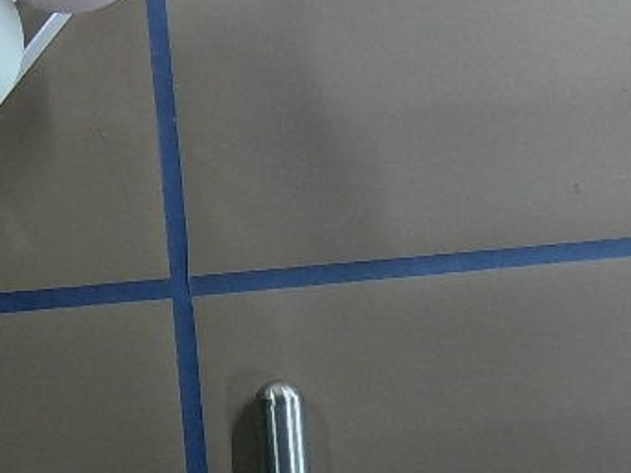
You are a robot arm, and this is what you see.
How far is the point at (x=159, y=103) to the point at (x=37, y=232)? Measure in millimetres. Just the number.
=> 87
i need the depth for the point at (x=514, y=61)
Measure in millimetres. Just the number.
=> 450
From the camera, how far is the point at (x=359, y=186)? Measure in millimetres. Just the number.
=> 431
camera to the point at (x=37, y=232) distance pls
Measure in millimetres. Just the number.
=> 412
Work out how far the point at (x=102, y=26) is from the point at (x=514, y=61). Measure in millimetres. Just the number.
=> 209
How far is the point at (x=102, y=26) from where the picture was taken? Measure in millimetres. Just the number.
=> 432
